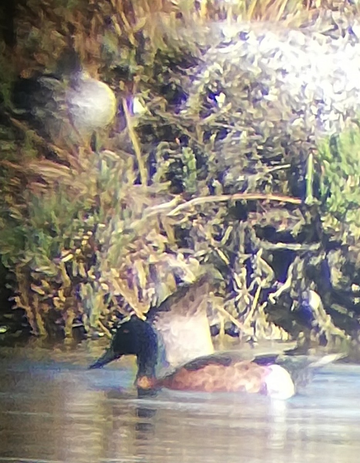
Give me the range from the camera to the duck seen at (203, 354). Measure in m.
1.784 meters
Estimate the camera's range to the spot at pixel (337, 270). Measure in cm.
178.5 centimeters
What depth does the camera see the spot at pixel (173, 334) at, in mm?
1794 millimeters
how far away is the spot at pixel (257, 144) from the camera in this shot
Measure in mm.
1814 millimeters
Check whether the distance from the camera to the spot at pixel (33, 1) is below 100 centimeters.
No
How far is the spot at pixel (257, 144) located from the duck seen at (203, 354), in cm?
39.3 centimeters
